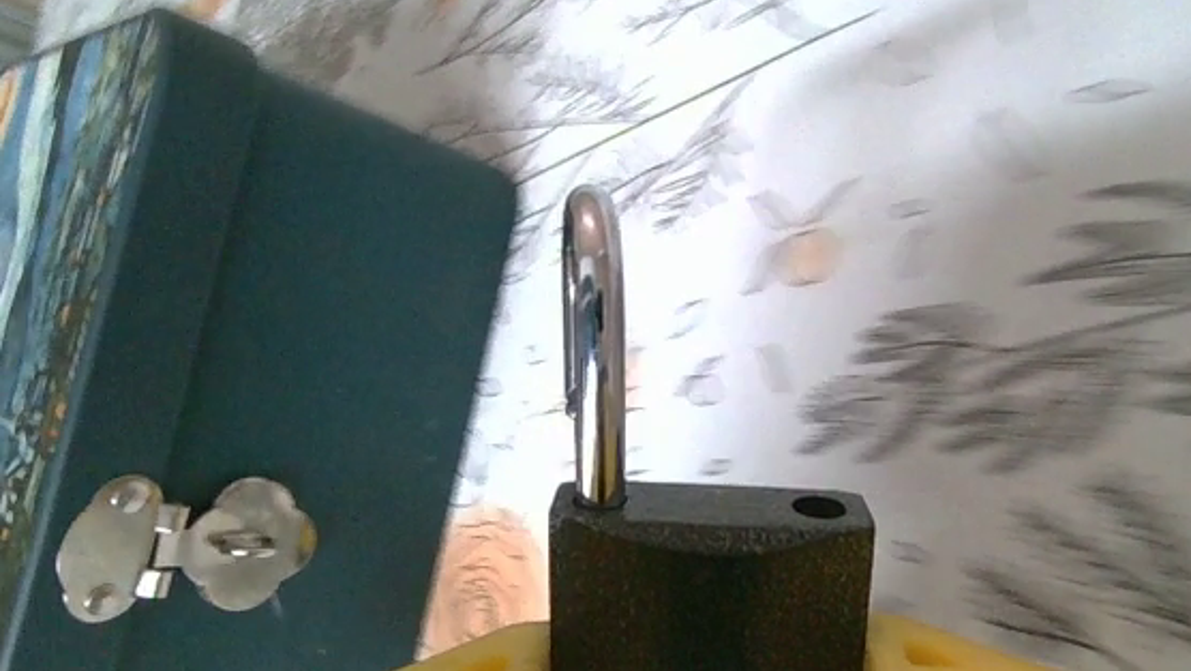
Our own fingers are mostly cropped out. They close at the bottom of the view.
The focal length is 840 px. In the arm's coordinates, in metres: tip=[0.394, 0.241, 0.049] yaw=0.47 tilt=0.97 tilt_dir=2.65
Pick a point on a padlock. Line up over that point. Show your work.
Padlock: at (712, 631)
Where the gripper would land: (702, 659)
Offset right in the image ≈ 0.010 m
Offset up in the image ≈ 0.003 m
Image right, in the arm's axes = (cos(yaw), sin(yaw)) = (cos(0.47), sin(0.47)) = (0.892, 0.453)
Image up, in the arm's axes = (-sin(yaw), cos(yaw)) = (-0.453, 0.892)
Move = offset right × image right + offset up × image up = 0.010 × (0.892, 0.453) + 0.003 × (-0.453, 0.892) = (0.008, 0.007) m
New position = tip + move = (0.394, 0.241) + (0.008, 0.007) = (0.402, 0.248) m
Distance to move = √(0.008² + 0.007²) = 0.011 m
Lined up before the move (within 0.02 m)? 0.011 < 0.02, so yes
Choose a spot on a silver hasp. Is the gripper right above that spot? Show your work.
Silver hasp: at (189, 545)
Where the gripper would land: (702, 659)
Offset right in the image ≈ -0.087 m
Offset up in the image ≈ 0.016 m
Image right, in the arm's axes = (cos(yaw), sin(yaw)) = (cos(0.47), sin(0.47)) = (0.892, 0.453)
Image up, in the arm's axes = (-sin(yaw), cos(yaw)) = (-0.453, 0.892)
Move = offset right × image right + offset up × image up = -0.087 × (0.892, 0.453) + 0.016 × (-0.453, 0.892) = (-0.085, -0.025) m
New position = tip + move = (0.394, 0.241) + (-0.085, -0.025) = (0.309, 0.216) m
Distance to move = √((-0.085)² + (-0.025)²) = 0.089 m
Lined up (within 0.02 m)? 0.089 ≥ 0.02, so no
